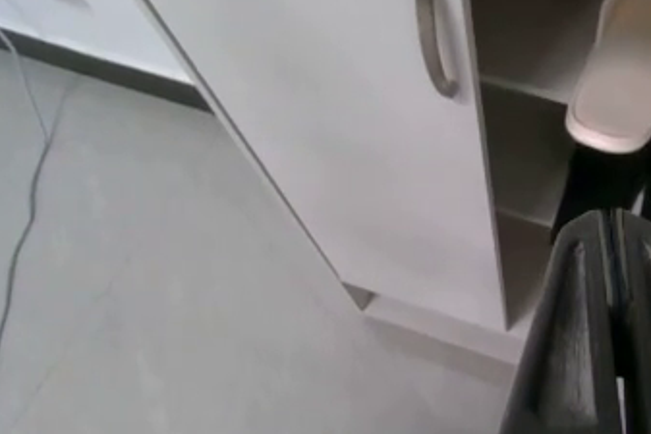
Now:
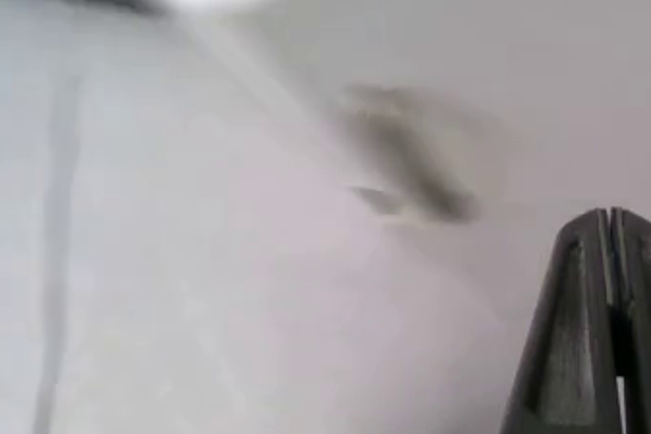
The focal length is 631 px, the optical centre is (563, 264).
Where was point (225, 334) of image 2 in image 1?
[178, 413]
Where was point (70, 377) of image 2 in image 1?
out of view
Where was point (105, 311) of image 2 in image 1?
[45, 382]
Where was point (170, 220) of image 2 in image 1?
[131, 292]
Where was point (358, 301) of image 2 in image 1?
[323, 387]
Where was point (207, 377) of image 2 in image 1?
out of view
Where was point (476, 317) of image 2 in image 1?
[442, 409]
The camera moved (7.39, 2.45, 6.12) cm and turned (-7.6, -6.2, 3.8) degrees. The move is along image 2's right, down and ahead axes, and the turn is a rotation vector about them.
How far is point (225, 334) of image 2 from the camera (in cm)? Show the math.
Match in image 1: (178, 413)
Lens distortion: small
Corrected for the turn = (178, 413) rotated by (7.6, 6.2, -3.8) degrees = (281, 342)
Disparity in x = 281 - 225 = 56 px
Pixels from centre = 281 - 563 = -282 px
Depth = (focal length * move right - pixels from centre * move ahead) / disparity = (631 * 7.39 - (-282) * 6.12) / 56 = (4663.09 - (-1725.84)) / 56 = 6388.93 / 56 = 114.1 cm
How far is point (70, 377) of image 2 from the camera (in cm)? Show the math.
Match in image 1: out of view, so can't triangulate
Depth ~ 117.0 cm
